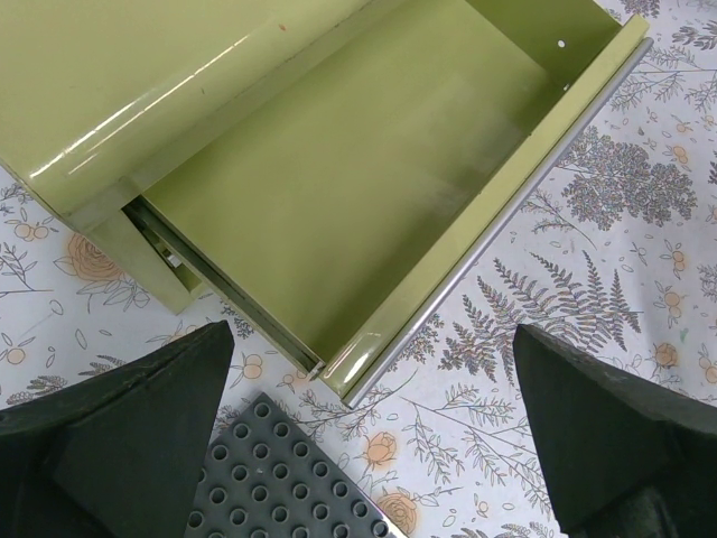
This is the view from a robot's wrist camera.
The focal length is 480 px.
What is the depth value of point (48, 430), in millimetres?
Around 68 mm.

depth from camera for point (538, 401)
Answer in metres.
Around 0.124 m.

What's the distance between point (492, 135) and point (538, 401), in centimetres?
Around 18.9 cm.

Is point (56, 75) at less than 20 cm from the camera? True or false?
True.

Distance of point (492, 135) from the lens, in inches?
Around 10.8 in.

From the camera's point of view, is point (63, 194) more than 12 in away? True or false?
False.

